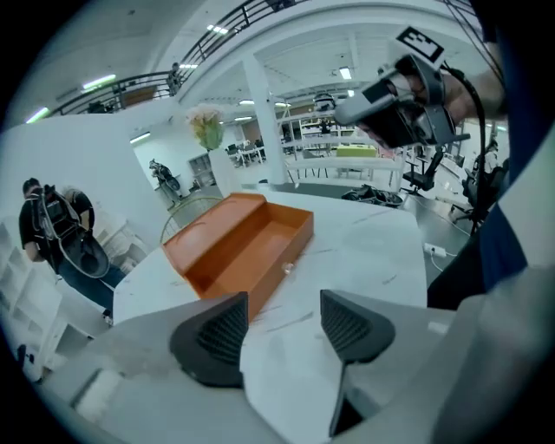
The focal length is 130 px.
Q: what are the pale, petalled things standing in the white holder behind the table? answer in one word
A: flowers
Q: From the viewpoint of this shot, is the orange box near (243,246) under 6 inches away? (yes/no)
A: No
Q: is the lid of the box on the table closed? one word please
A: no
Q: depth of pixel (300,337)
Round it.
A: The depth is 5 inches.
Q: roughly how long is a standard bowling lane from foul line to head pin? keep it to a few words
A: about 60 feet (18 m)
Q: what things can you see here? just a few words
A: open orange box, white table, flowers, gripper fingers, people, railings
